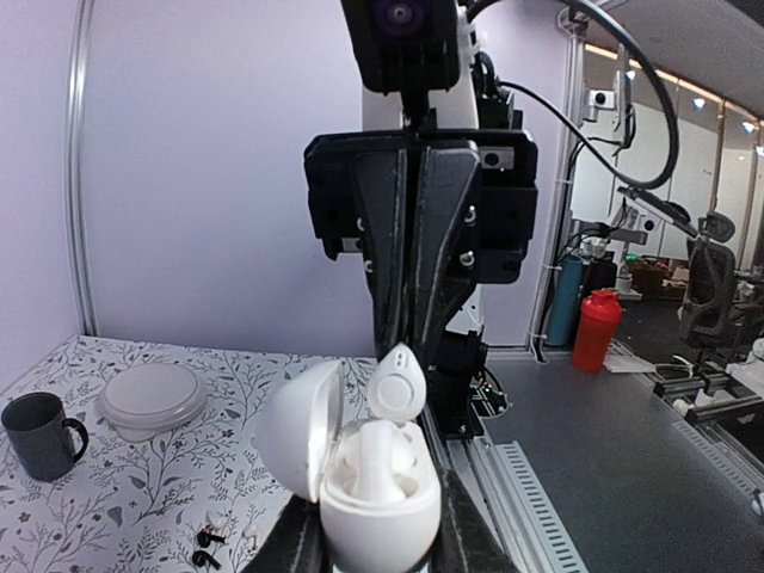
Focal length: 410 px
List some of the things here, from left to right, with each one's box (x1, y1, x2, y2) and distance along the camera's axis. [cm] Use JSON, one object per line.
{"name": "white round container", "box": [97, 364, 207, 443], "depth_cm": 52.3}
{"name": "small black plastic part", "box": [197, 530, 226, 548], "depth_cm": 34.5}
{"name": "blue cylinder", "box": [546, 255, 584, 347], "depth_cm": 84.7}
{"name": "red shaker bottle", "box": [572, 290, 623, 372], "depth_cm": 74.6}
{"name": "black office chair", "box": [679, 236, 764, 366], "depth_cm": 194.8}

